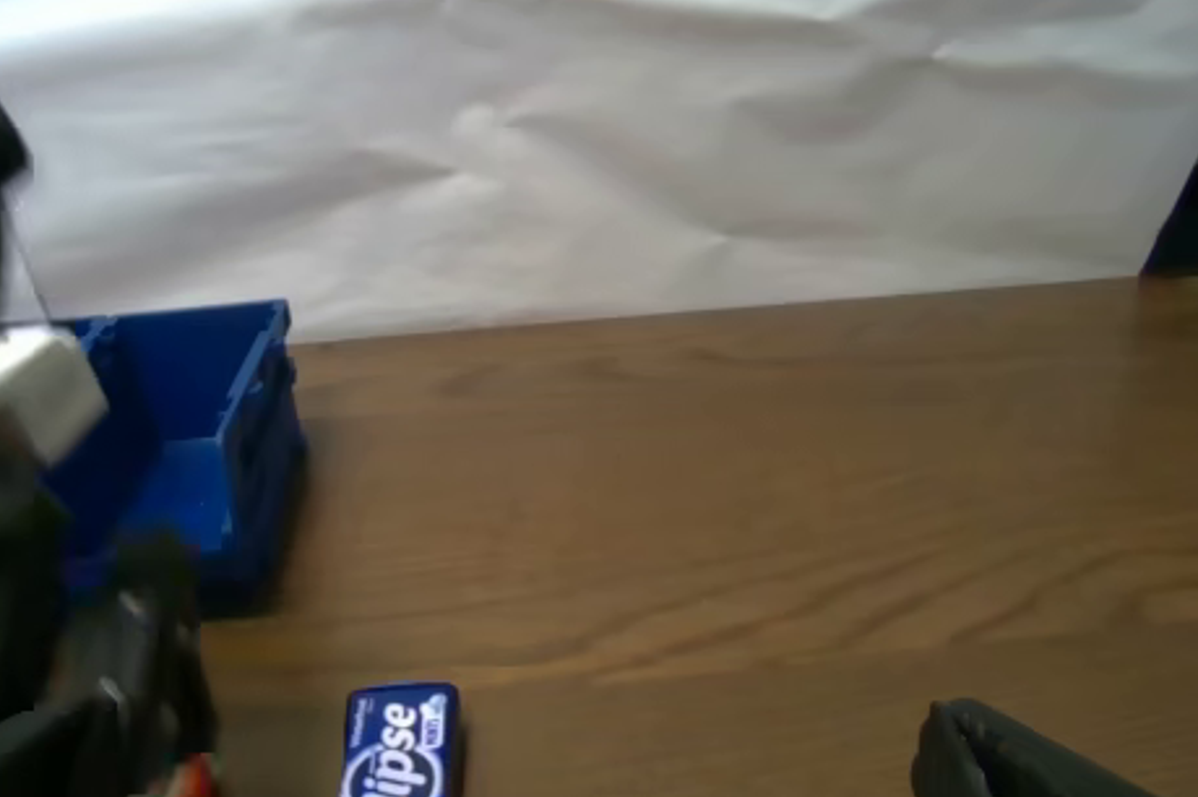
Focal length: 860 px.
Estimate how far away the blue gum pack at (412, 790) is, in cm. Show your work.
Actual size ≈ 3.6 cm
Endpoints: (339, 789), (458, 792)
Apparent size = √((458 − 339)² + (792 − 789)²) = 119 px
Depth = focal length × actual size / apparent size = 860 × 3.6 / 119 = 26.0 cm
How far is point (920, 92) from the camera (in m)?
0.562
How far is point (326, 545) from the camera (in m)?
0.410
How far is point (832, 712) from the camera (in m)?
0.306
